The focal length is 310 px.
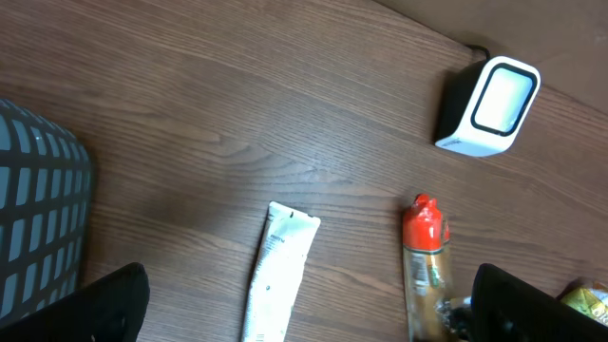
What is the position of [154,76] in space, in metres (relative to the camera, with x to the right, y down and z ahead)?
(-0.183, -0.116, 0.370)

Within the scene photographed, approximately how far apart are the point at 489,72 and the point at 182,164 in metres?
0.395

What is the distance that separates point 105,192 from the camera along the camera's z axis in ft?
1.175

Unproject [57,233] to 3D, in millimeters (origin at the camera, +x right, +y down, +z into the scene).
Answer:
(-222, 54, 273)

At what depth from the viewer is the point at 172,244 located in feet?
1.231

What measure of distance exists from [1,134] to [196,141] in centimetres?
19.9

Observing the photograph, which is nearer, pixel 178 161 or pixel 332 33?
pixel 178 161

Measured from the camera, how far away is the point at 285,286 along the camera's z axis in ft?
1.233

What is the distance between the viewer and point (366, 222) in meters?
0.433

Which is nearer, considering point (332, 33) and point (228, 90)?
point (228, 90)

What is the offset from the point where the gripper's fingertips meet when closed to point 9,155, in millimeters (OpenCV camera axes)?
(-188, -45, 99)

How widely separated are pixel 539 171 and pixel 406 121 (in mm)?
256

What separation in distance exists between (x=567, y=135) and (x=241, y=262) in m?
0.568

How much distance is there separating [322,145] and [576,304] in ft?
1.572

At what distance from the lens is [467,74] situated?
1.351 feet

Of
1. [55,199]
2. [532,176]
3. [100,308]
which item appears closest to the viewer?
[100,308]

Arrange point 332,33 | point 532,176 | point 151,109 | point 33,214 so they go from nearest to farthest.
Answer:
point 33,214
point 151,109
point 332,33
point 532,176

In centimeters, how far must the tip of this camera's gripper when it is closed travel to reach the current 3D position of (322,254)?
33.3

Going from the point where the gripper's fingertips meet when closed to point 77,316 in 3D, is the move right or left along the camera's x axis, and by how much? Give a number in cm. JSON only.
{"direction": "left", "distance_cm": 4.9}

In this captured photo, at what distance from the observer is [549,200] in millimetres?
508

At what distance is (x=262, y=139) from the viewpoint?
40.0 centimetres

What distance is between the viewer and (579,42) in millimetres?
400

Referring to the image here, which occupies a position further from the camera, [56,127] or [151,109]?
[151,109]

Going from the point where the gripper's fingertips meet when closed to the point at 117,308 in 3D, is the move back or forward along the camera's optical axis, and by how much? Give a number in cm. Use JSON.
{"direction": "back", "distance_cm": 1.7}

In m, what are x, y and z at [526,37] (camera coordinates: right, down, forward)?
(0.304, -0.186, 0.420)

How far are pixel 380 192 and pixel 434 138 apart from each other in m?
0.117

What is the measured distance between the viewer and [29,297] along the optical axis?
0.239 meters
